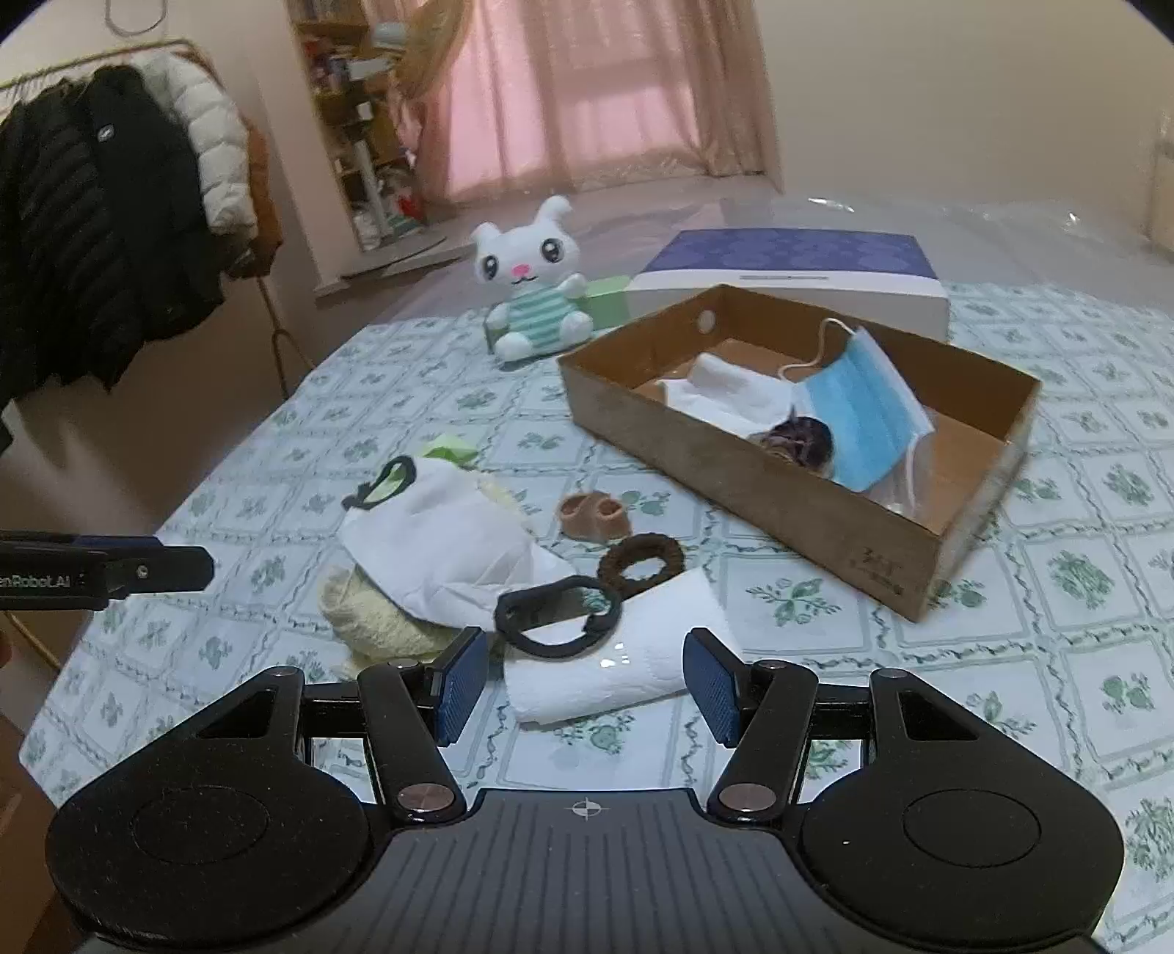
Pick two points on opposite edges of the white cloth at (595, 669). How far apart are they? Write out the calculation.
True size ~ 11.7 cm
Edges: (511, 706), (723, 613)
Size in pixels = sqrt((723 - 511)**2 + (706 - 613)**2) = 232 px
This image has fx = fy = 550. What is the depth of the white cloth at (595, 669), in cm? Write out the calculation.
Distance from the camera = focal length * true size / size in pixels = 550 * 11.7 / 232 = 27.7 cm
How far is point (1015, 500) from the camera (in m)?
0.298
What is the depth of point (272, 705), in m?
0.076
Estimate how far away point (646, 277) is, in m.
0.603
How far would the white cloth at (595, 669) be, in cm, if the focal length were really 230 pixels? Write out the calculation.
Distance from the camera = focal length * true size / size in pixels = 230 * 11.7 / 232 = 11.6 cm
